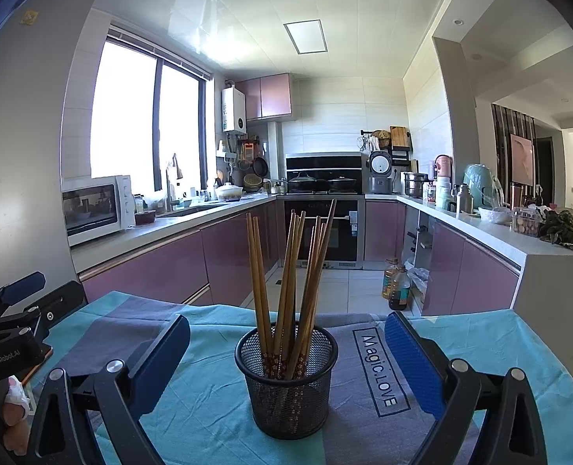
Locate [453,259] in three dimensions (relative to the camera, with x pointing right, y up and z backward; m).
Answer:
(0.754, -0.107, -0.896)

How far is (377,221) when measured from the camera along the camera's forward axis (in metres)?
2.239

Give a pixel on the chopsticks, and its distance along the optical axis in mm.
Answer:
(284, 276), 224 mm

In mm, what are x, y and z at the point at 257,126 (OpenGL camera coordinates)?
(-356, 1340, -2811)

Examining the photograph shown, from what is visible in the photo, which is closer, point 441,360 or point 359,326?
point 441,360

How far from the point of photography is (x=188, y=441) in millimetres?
153

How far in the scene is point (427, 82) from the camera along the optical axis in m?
1.567

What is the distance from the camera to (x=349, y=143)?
8.689 ft

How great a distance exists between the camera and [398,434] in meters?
0.151

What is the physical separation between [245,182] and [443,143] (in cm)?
213.0

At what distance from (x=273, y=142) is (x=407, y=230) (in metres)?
1.831

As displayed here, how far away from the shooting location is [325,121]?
8.723 ft

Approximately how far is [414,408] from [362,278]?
2.108 m

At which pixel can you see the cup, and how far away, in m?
[286, 386], 0.145 m

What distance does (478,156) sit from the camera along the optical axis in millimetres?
1300

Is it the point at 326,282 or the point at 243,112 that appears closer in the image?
the point at 326,282

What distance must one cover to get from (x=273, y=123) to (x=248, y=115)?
0.318 meters

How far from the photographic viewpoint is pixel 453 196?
116.2cm

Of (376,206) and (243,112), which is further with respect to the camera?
(243,112)
